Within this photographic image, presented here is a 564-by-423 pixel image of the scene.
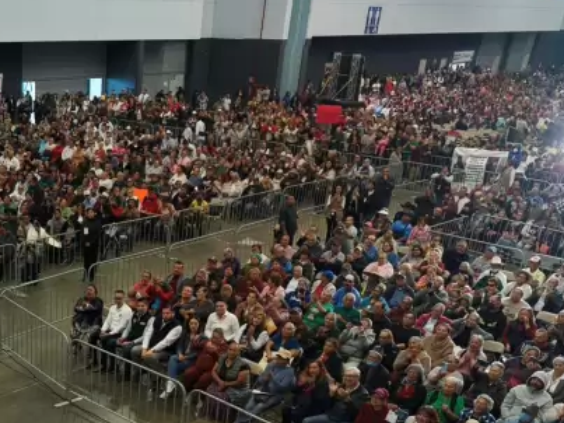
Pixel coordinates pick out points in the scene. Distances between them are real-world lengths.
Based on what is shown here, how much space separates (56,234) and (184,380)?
19.4 ft

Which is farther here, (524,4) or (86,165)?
(524,4)

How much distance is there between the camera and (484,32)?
4156 cm

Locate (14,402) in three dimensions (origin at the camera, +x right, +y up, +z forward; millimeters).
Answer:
(-3410, -2435, 8243)

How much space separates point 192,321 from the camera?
8718 mm

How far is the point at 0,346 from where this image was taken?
376 inches

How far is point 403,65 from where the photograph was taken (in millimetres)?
39098

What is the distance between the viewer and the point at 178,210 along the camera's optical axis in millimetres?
14487

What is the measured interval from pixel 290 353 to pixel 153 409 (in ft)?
6.26

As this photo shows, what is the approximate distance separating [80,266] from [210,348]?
562 centimetres

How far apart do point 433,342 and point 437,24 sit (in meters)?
30.6

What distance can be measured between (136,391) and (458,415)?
4.13 m

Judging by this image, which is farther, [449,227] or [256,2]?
[256,2]

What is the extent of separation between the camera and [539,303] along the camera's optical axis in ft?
34.1

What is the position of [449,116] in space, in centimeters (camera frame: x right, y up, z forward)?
(630, 350, 2684)

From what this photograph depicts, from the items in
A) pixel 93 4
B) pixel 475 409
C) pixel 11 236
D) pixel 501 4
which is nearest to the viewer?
pixel 475 409

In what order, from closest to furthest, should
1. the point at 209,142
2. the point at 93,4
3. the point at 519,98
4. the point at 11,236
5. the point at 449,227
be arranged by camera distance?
the point at 11,236 < the point at 449,227 < the point at 209,142 < the point at 93,4 < the point at 519,98

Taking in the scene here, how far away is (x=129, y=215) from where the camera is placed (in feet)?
45.1

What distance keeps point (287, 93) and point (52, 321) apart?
19.3 metres

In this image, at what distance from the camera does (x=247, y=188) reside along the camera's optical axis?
16351mm

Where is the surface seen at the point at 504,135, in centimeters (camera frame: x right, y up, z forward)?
(770, 257, 2476)

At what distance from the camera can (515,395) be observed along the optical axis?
7.39m

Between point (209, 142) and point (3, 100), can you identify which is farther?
point (3, 100)
